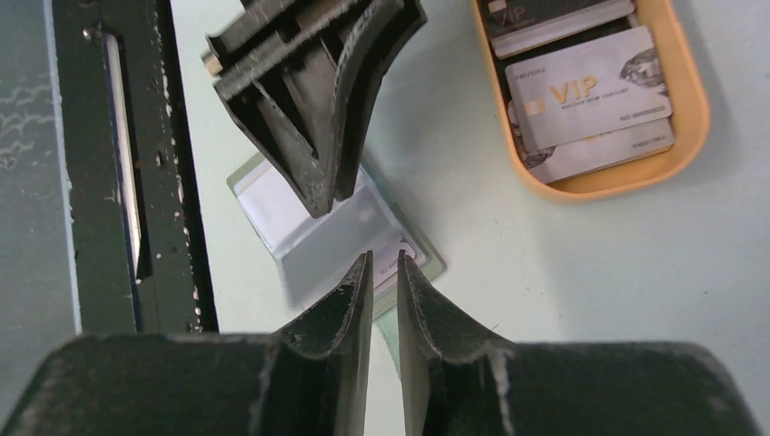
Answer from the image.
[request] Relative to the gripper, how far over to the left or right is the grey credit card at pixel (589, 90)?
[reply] Looks like 0.126 m to the right.
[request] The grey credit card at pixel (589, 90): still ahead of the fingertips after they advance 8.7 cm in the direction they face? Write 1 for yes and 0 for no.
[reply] 1
